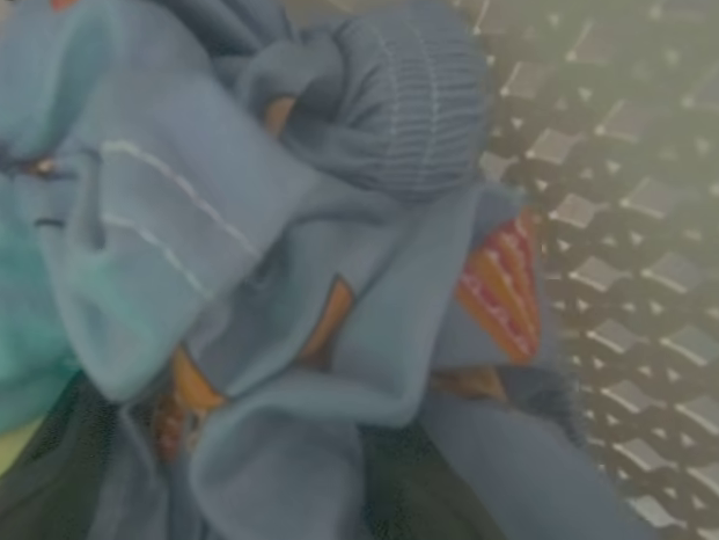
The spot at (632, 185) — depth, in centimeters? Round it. 15
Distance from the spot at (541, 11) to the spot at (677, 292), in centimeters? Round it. 7
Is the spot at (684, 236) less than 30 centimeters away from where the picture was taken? yes
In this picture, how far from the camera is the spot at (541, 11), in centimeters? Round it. 14
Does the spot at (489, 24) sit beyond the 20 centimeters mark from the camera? no
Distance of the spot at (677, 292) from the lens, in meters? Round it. 0.15
